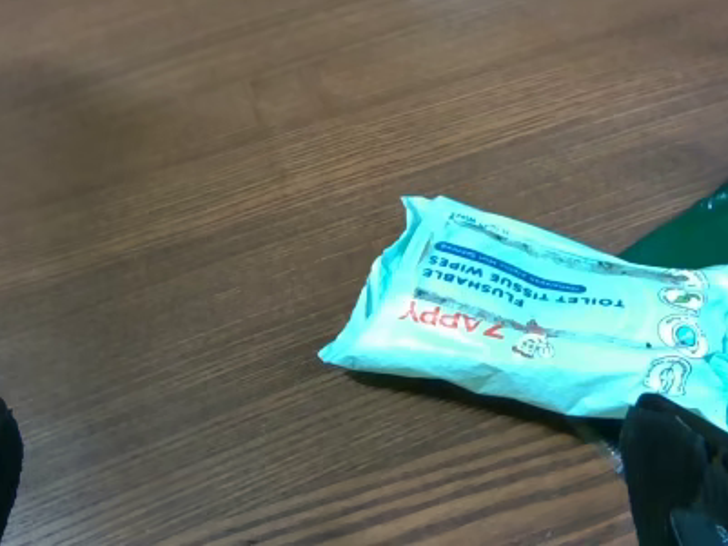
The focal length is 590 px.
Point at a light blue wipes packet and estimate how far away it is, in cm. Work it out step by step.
Position in the image: (501, 311)
Opposite edges: (541, 407), (575, 244)
Size in pixels = √((575 − 541)² + (407 − 244)²) = 167 px
Physical size ≈ 5.6 cm
Distance = focal length × physical size ÷ size in pixels = 590 × 5.6 ÷ 167 = 19.8 cm
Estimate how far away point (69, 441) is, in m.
0.207
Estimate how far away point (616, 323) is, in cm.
17.4
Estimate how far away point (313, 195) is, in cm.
27.0
